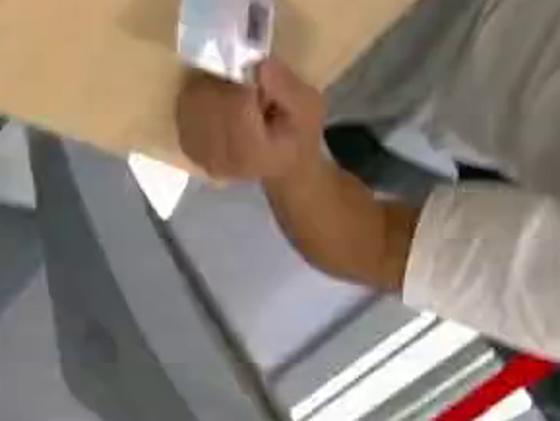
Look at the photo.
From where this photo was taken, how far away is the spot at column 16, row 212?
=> approx. 188 centimeters
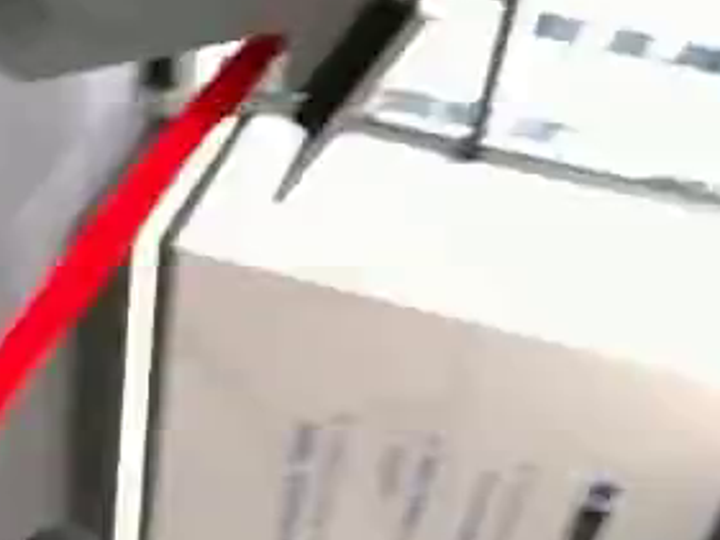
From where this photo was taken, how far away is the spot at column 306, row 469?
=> approx. 379 centimeters
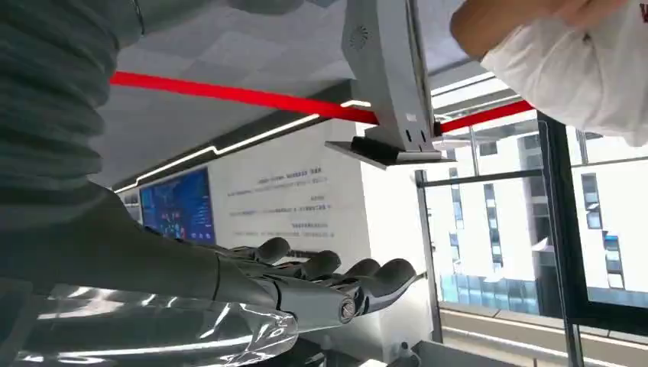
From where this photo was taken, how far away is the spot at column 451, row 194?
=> approx. 378 centimeters
